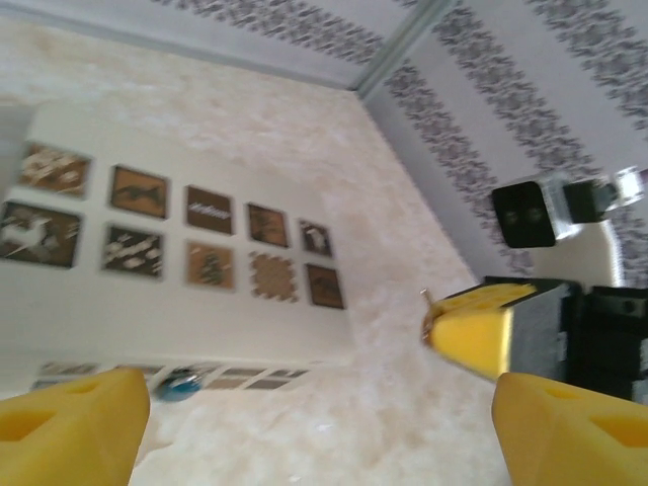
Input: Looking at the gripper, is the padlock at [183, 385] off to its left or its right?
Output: left
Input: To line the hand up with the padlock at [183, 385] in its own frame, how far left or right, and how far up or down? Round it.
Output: left: 0.09 m, then down: 0.13 m
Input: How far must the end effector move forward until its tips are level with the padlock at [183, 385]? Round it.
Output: 0.13 m
